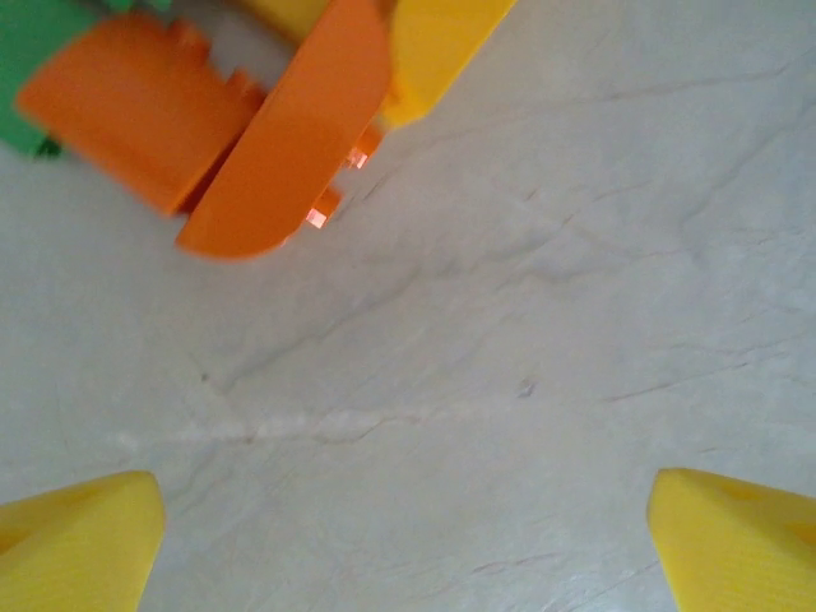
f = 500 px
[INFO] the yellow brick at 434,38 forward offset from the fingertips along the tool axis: 0.047 m
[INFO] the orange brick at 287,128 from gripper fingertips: 0.075 m
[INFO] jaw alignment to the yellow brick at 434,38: 0.006 m right / 0.077 m up
